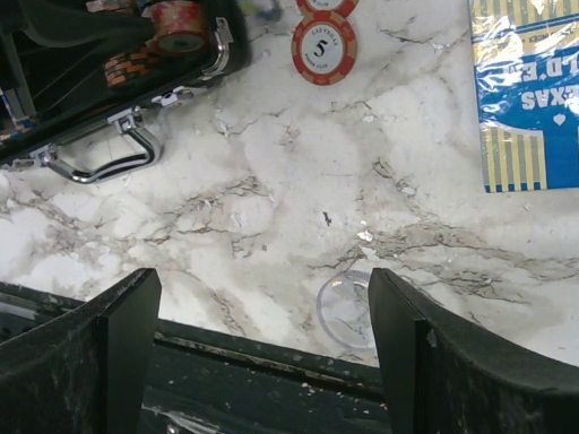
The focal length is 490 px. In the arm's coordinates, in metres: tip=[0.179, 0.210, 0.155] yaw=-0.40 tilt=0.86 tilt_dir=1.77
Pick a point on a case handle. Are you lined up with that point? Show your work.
Case handle: at (102, 158)
Where the gripper would land if it went straight down: (419, 208)
Error right in the image ≈ -0.259 m
Error up in the image ≈ 0.017 m
Image right, in the arm's axes = (cos(yaw), sin(yaw)) = (cos(-0.40), sin(-0.40)) = (0.921, -0.389)
Image up, in the arm's axes = (-sin(yaw), cos(yaw)) = (0.389, 0.921)
Move = error right * image right + error up * image up = -0.259 * (0.921, -0.389) + 0.017 * (0.389, 0.921) = (-0.232, 0.116) m
New position = tip + move = (0.179, 0.210) + (-0.232, 0.116) = (-0.053, 0.326) m
Length of the move = sqrt((-0.232)^2 + 0.116^2) = 0.259 m
Lined up (within 0.02 m)? 0.259 >= 0.02, so no
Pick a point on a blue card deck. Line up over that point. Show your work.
Blue card deck: at (569, 85)
Where the gripper would land if it went straight down: (419, 208)
Error right in the image ≈ 0.068 m
Error up in the image ≈ 0.060 m
Image right, in the arm's axes = (cos(yaw), sin(yaw)) = (cos(-0.40), sin(-0.40)) = (0.921, -0.389)
Image up, in the arm's axes = (-sin(yaw), cos(yaw)) = (0.389, 0.921)
Move = error right * image right + error up * image up = 0.068 * (0.921, -0.389) + 0.060 * (0.389, 0.921) = (0.086, 0.029) m
New position = tip + move = (0.179, 0.210) + (0.086, 0.029) = (0.265, 0.239) m
Length of the move = sqrt(0.086^2 + 0.029^2) = 0.091 m
Lined up before the move (within 0.02 m)? 0.091 >= 0.02, so no
